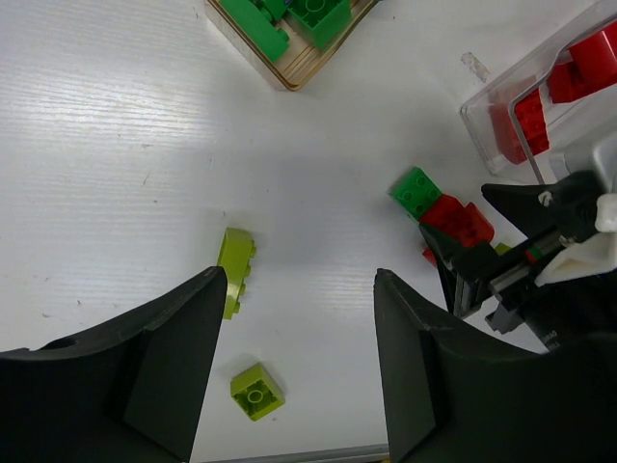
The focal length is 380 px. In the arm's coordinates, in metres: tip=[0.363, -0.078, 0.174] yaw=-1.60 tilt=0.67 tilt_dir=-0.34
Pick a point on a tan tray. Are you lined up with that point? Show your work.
Tan tray: at (303, 60)
Going straight down, the gripper lands at: (253, 205)
Gap right in the picture ≈ 0.039 m
Gap up in the picture ≈ 0.108 m
Picture right, in the arm's axes = (cos(yaw), sin(yaw)) = (cos(-1.60), sin(-1.60)) = (-0.029, -1.000)
Picture up, in the arm's axes = (-sin(yaw), cos(yaw)) = (1.000, -0.029)
Move = gap right × picture right + gap up × picture up = 0.039 × (-0.029, -1.000) + 0.108 × (1.000, -0.029) = (0.107, -0.042) m
New position = tip + move = (0.363, -0.078) + (0.107, -0.042) = (0.470, -0.120) m
Distance to move = √(0.107² + (-0.042)²) = 0.115 m
Lined up (within 0.02 m)? 0.115 ≥ 0.02, so no
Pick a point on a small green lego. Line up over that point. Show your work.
Small green lego: at (255, 391)
Going straight down, the gripper lands at: (253, 205)
Gap right in the picture ≈ -0.004 m
Gap up in the picture ≈ -0.161 m
Picture right, in the arm's axes = (cos(yaw), sin(yaw)) = (cos(-1.60), sin(-1.60)) = (-0.029, -1.000)
Picture up, in the arm's axes = (-sin(yaw), cos(yaw)) = (1.000, -0.029)
Move = gap right × picture right + gap up × picture up = -0.004 × (-0.029, -1.000) + (-0.161) × (1.000, -0.029) = (-0.161, 0.009) m
New position = tip + move = (0.363, -0.078) + (-0.161, 0.009) = (0.202, -0.069) m
Distance to move = √((-0.161)² + 0.009²) = 0.161 m
Lined up before moving (within 0.02 m)? 0.161 ≥ 0.02, so no
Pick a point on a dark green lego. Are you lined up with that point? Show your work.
Dark green lego: at (416, 193)
Going straight down, the gripper lands at: (253, 205)
Gap right in the picture ≈ 0.131 m
Gap up in the picture ≈ 0.009 m
Picture right, in the arm's axes = (cos(yaw), sin(yaw)) = (cos(-1.60), sin(-1.60)) = (-0.029, -1.000)
Picture up, in the arm's axes = (-sin(yaw), cos(yaw)) = (1.000, -0.029)
Move = gap right × picture right + gap up × picture up = 0.131 × (-0.029, -1.000) + 0.009 × (1.000, -0.029) = (0.005, -0.131) m
New position = tip + move = (0.363, -0.078) + (0.005, -0.131) = (0.368, -0.209) m
Distance to move = √(0.005² + (-0.131)²) = 0.131 m
Lined up (within 0.02 m)? 0.131 ≥ 0.02, so no
